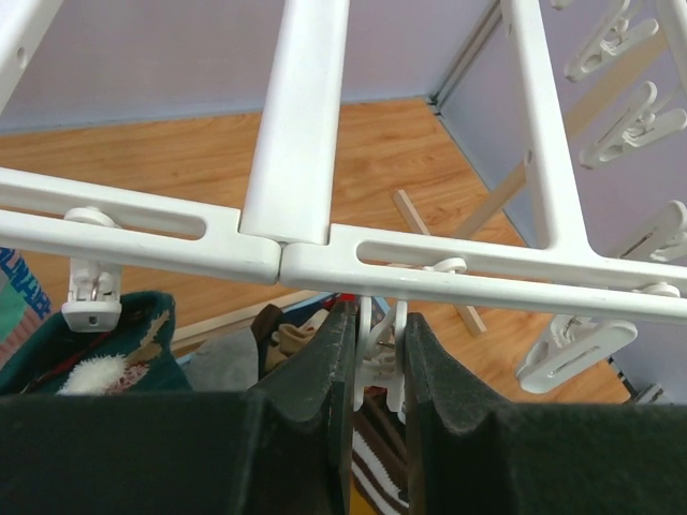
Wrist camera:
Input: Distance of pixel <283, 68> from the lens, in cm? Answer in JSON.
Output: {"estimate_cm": 15.6}
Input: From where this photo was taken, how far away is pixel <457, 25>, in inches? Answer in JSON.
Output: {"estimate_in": 34.1}
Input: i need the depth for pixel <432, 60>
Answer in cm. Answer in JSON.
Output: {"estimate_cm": 91.7}
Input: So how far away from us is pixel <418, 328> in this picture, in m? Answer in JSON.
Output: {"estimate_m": 0.121}
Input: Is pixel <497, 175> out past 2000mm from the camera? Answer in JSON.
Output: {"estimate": false}
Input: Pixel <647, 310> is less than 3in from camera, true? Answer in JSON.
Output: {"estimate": false}
